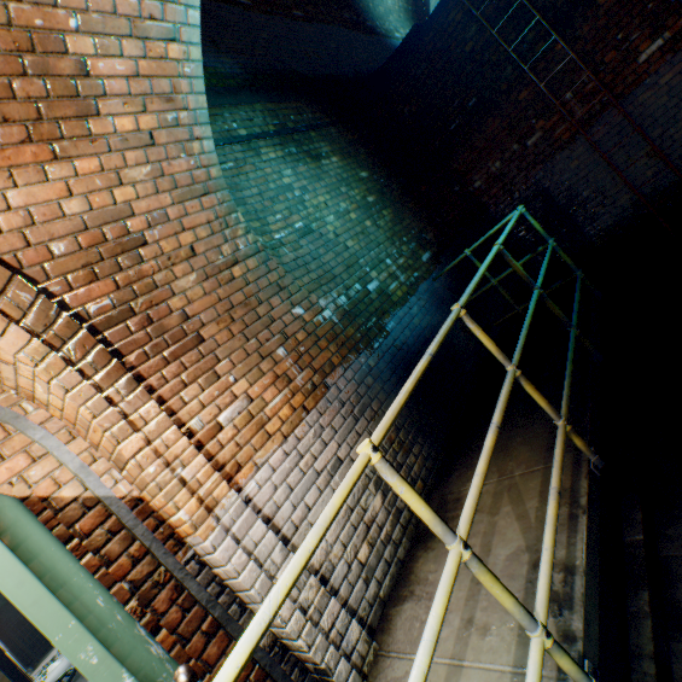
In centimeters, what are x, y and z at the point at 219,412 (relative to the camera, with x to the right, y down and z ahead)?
(-84, 49, 263)

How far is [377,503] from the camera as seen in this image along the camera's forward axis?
3045 millimetres

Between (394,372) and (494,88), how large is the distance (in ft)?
15.3

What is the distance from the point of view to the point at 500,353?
237cm

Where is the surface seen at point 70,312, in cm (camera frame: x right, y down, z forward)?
(-152, -16, 215)

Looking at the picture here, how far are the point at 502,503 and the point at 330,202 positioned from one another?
12.4ft

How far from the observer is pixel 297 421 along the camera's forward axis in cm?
298

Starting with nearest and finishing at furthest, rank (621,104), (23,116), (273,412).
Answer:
(23,116), (273,412), (621,104)

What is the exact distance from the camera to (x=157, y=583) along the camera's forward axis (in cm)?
212

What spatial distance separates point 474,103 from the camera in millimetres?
5831

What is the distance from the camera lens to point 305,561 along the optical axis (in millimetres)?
1116

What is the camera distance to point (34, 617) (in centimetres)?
112

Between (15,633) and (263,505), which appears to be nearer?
(263,505)

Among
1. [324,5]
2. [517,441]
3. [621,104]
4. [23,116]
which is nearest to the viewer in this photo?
[23,116]

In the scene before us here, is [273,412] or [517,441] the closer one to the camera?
[273,412]

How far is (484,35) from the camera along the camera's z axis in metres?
5.39

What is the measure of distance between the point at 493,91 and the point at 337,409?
535cm

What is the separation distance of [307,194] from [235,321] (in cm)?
230

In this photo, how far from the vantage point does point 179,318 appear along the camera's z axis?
266cm

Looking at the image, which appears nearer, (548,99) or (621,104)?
(621,104)

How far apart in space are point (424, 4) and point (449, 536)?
17.9m

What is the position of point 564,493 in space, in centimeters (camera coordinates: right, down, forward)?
(133, 91, 232)

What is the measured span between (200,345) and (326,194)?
2.93 meters
